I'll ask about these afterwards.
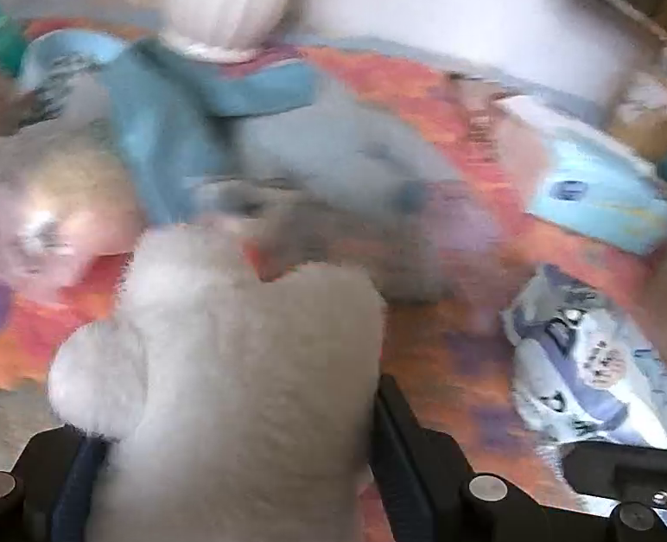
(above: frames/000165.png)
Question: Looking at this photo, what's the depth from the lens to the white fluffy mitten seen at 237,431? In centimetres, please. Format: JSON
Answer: {"result_cm": 8.7}

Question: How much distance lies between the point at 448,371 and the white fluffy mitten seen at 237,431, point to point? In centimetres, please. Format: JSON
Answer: {"result_cm": 15.1}

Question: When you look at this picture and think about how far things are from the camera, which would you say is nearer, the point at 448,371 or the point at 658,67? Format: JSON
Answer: {"result": "point at 448,371"}

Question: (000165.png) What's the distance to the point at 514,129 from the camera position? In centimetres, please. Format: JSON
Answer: {"result_cm": 36.5}

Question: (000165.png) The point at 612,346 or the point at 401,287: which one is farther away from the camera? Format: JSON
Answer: {"result": "point at 401,287"}

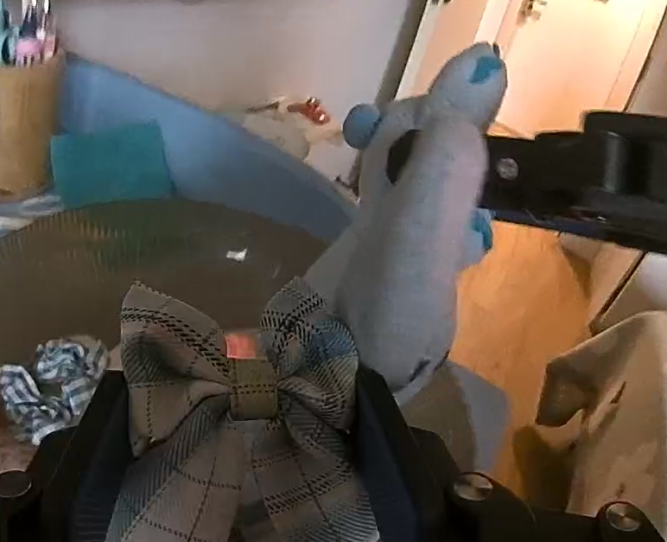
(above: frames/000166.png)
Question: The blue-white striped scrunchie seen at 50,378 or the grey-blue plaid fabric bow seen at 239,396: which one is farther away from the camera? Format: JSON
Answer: {"result": "blue-white striped scrunchie"}

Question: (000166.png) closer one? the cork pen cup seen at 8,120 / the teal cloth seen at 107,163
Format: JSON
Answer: {"result": "cork pen cup"}

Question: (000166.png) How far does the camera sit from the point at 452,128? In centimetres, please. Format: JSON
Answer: {"result_cm": 12.0}

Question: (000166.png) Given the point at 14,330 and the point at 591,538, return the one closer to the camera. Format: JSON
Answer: {"result": "point at 591,538"}

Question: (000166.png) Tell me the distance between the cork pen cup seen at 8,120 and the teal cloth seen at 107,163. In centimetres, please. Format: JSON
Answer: {"result_cm": 9.4}

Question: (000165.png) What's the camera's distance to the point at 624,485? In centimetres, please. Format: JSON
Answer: {"result_cm": 14.1}

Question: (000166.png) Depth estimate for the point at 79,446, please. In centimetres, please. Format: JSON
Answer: {"result_cm": 8.1}

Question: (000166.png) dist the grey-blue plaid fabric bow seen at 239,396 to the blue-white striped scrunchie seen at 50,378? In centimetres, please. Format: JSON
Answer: {"result_cm": 14.3}

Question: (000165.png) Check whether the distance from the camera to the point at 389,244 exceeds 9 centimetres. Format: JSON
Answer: {"result": true}

